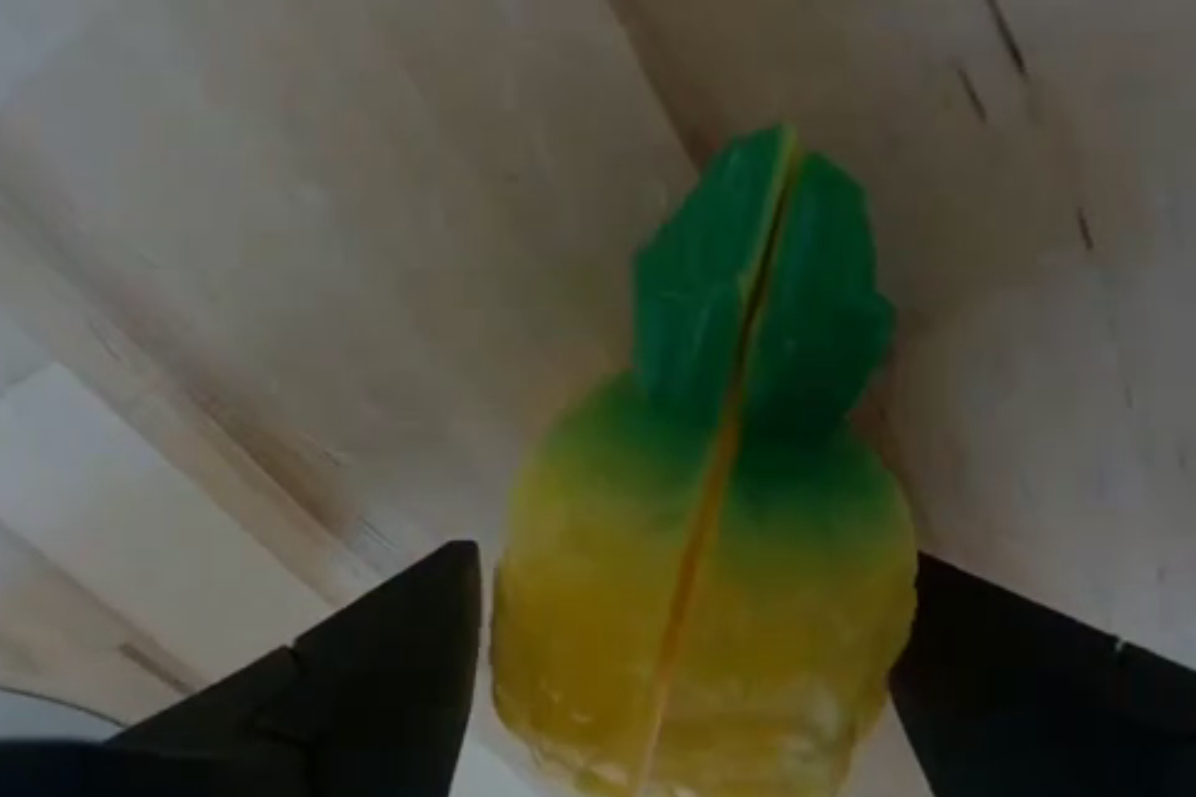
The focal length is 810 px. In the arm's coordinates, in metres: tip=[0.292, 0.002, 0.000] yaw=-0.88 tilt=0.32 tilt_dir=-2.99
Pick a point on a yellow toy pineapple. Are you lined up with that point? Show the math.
Yellow toy pineapple: at (711, 611)
Going straight down, the gripper lands at: (678, 586)
Offset right in the image ≈ 0.004 m
Offset up in the image ≈ 0.021 m (measured parallel to the ground, though from here the point appears below the landing spot)
Image right, in the arm's axes = (cos(yaw), sin(yaw)) = (cos(-0.88), sin(-0.88)) = (0.637, -0.771)
Image up, in the arm's axes = (-sin(yaw), cos(yaw)) = (0.771, 0.637)
Move = offset right · image right + offset up · image up = 0.004 · (0.637, -0.771) + 0.021 · (0.771, 0.637) = (0.019, 0.010) m
New position = tip + move = (0.292, 0.002) + (0.019, 0.010) = (0.311, 0.012) m
Distance to move = √(0.019² + 0.010²) = 0.021 m
Lined up (within 0.02 m)? 0.021 ≥ 0.02, so no
